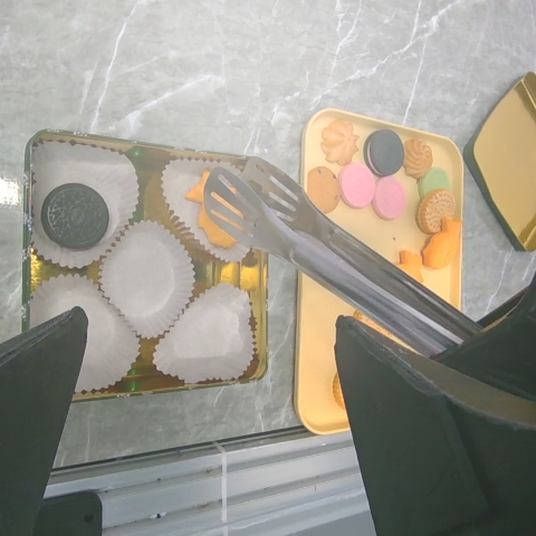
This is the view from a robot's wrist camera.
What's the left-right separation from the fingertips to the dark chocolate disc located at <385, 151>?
163 millimeters right

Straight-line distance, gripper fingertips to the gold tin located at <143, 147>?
198 millimeters

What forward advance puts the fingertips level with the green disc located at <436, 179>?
303 millimeters

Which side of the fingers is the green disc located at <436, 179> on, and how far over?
232 millimeters right

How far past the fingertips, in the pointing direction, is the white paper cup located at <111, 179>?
170 millimeters

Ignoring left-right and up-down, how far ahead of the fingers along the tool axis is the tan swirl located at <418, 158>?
309 millimeters

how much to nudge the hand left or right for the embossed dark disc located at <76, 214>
99 millimeters left

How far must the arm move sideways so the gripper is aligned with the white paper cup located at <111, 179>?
80 millimeters left

